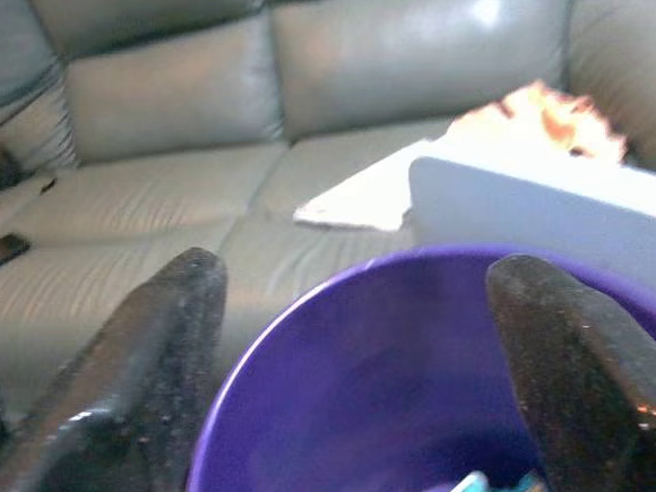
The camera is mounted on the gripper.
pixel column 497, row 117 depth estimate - 71.5 cm
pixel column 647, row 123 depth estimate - 56.9 cm
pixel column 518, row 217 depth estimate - 31.7 cm
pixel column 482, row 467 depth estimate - 42.8 cm
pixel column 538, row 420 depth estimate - 8.1 cm
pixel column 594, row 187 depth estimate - 26.9 cm
